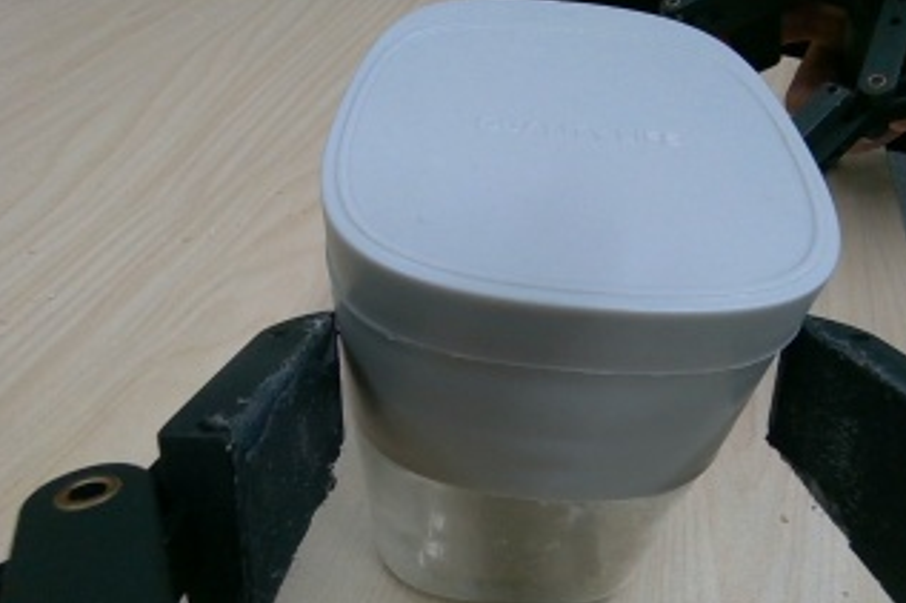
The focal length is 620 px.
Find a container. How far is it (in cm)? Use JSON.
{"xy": [570, 255], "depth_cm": 8.3}
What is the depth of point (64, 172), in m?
0.256
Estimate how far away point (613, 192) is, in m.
0.093
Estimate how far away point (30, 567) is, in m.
0.052
